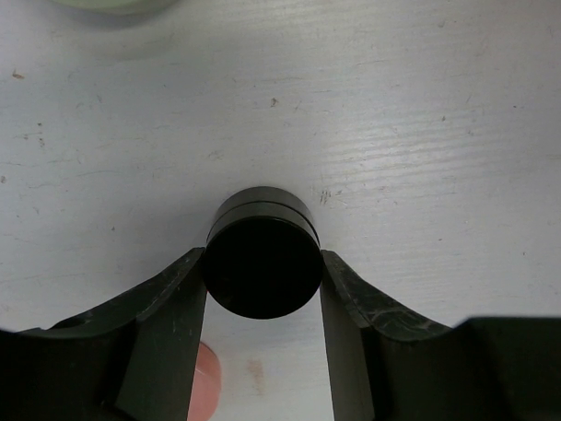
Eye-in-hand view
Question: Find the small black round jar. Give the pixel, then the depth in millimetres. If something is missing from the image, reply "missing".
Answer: (262,268), 133 mm

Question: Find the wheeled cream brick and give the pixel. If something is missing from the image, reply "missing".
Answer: missing

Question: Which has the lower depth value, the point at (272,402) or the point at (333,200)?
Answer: The point at (333,200)

